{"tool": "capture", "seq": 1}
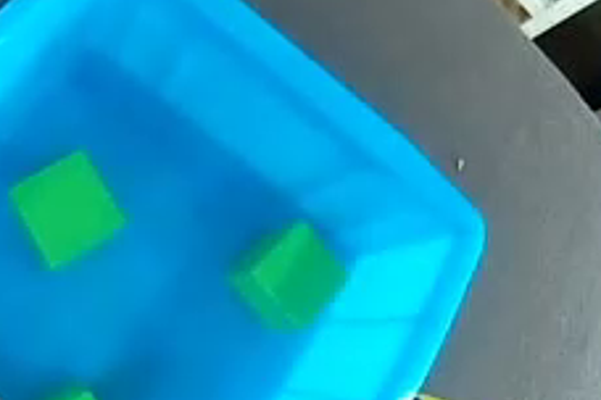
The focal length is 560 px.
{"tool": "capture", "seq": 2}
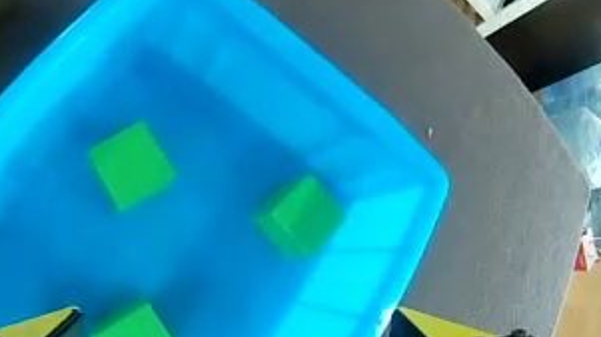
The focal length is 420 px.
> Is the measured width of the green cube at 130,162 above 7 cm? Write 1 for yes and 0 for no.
0
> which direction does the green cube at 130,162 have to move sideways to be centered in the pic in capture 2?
right
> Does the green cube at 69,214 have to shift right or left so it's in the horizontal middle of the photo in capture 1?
right
